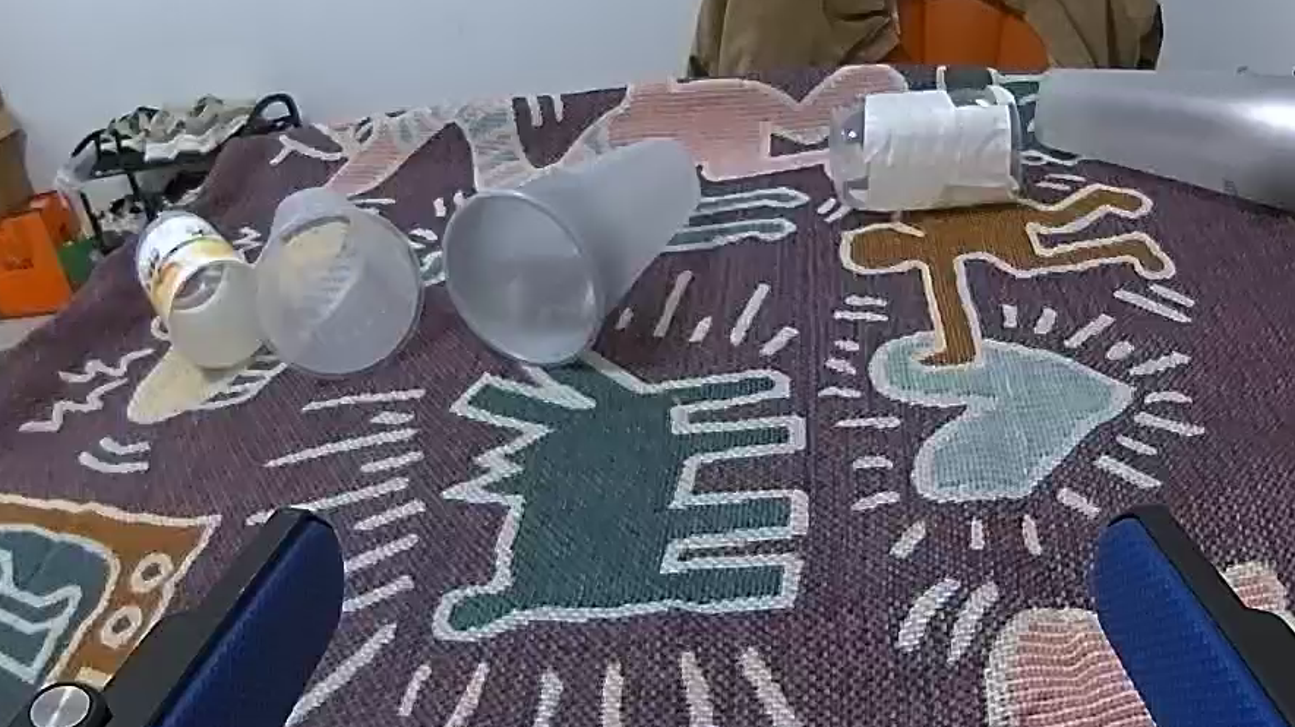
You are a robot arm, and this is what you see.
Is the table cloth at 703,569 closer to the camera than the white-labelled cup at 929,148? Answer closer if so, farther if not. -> closer
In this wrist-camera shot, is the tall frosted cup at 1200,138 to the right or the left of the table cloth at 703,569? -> right
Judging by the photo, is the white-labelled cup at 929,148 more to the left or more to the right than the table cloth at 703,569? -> right
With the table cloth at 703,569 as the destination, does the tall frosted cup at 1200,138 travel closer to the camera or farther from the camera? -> closer
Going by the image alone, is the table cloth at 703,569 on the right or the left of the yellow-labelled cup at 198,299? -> right
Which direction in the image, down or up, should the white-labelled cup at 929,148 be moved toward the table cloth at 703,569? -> down
